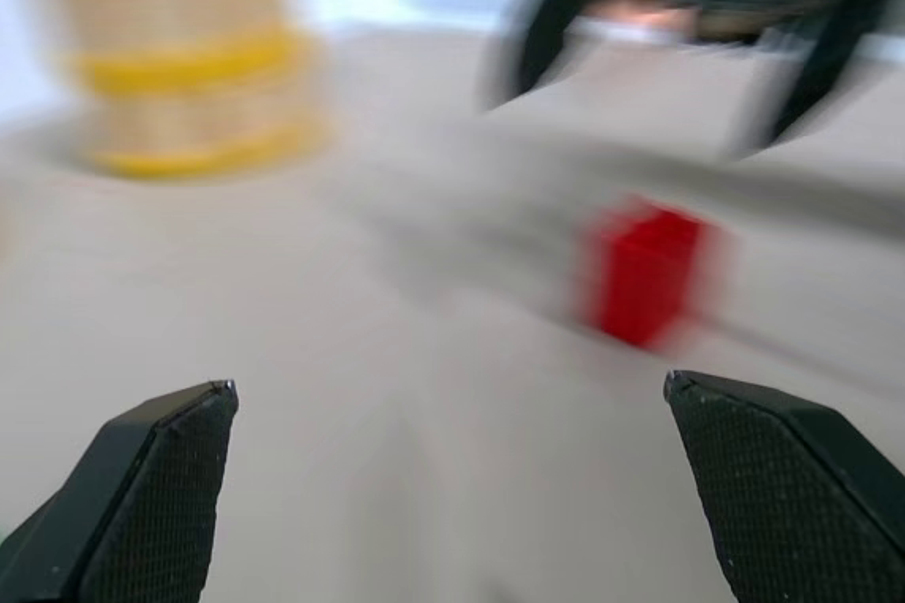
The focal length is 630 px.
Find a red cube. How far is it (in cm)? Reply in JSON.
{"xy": [646, 273], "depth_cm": 20.8}
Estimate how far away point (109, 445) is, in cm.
7.2
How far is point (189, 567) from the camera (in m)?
0.078
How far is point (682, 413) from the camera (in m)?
0.097
